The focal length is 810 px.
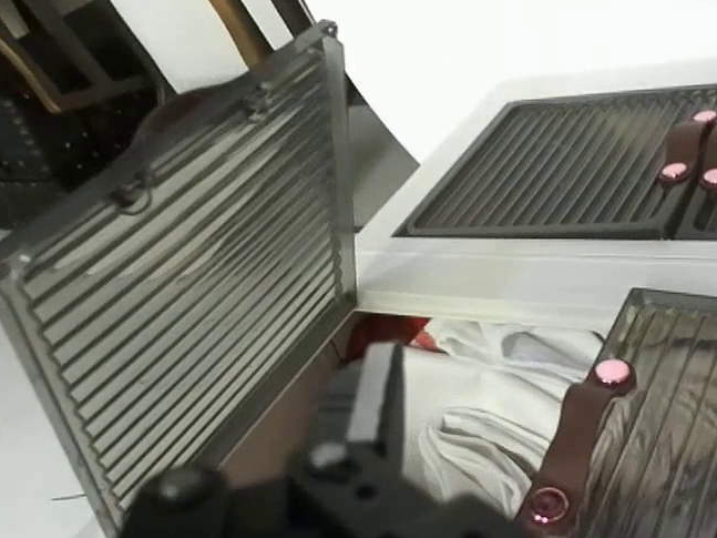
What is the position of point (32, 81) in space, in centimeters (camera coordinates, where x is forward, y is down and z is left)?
(144.0, -30.9, 53.1)

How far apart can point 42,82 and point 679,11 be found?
1142mm

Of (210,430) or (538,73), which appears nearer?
(210,430)

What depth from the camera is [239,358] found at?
17.18 inches

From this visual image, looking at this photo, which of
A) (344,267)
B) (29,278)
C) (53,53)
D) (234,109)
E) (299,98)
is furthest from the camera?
(53,53)

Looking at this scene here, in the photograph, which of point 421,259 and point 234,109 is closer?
point 234,109

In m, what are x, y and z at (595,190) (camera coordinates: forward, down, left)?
(0.503, -0.050, -0.150)

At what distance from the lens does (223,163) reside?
0.365 m

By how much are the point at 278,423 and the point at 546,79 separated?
369mm

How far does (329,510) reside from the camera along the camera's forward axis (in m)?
0.106

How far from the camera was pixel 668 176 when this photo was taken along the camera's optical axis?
47.4 centimetres

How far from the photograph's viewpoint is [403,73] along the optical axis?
802mm

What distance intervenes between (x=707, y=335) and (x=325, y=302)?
0.756ft

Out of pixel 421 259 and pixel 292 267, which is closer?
pixel 292 267

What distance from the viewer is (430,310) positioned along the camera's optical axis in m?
0.489

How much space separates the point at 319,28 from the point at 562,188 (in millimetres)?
201

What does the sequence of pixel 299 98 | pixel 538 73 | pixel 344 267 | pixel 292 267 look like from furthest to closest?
pixel 538 73, pixel 344 267, pixel 292 267, pixel 299 98

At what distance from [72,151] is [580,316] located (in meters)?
1.320

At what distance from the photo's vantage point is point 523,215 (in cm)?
51.4

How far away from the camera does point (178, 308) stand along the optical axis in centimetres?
37.3

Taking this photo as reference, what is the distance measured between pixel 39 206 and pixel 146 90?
295 mm

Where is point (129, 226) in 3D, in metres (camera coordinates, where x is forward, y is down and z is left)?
(0.326, -0.016, 0.086)

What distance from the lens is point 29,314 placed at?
0.298 m
